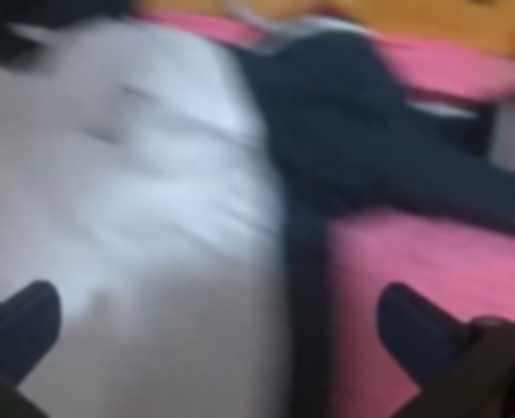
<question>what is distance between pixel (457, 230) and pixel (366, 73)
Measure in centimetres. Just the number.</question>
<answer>10.7</answer>
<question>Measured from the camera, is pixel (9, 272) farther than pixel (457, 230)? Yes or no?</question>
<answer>no</answer>
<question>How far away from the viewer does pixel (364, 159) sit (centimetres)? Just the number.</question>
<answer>26.7</answer>
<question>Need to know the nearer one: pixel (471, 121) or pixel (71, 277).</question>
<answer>pixel (71, 277)</answer>
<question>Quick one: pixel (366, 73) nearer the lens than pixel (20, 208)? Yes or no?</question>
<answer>no</answer>
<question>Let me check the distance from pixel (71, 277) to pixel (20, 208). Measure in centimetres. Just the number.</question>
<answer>5.3</answer>
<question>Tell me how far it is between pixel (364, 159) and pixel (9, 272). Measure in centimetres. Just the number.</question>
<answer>16.9</answer>
